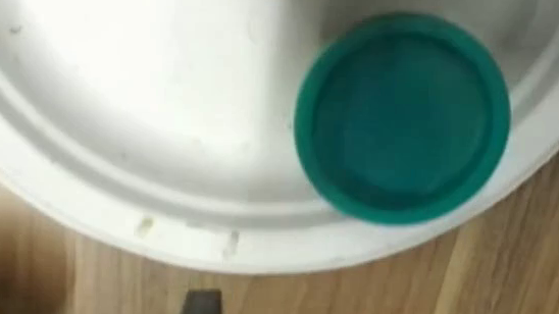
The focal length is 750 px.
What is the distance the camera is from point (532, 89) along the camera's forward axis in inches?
8.41

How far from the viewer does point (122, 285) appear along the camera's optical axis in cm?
24.8

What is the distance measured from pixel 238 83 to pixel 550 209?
11.0 centimetres

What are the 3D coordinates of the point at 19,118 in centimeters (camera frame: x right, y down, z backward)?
(-7.2, -1.0, -21.1)

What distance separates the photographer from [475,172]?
17.6 centimetres

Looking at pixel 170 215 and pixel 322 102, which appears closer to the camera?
pixel 322 102

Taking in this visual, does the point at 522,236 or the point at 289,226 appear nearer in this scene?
the point at 289,226

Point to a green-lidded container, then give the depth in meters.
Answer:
(402,119), 0.176 meters

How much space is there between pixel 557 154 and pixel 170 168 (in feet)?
0.402

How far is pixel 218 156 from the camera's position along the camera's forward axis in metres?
0.232

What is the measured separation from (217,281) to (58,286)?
0.173 ft

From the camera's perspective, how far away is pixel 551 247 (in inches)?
9.83

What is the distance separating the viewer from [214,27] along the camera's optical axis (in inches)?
8.67

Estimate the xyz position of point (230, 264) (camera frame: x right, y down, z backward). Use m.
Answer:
(-0.015, 0.033, -0.223)

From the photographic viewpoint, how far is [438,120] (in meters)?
0.176

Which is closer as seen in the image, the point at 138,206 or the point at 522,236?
the point at 138,206

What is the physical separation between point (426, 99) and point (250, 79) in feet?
0.221

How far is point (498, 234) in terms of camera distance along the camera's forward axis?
9.73 inches
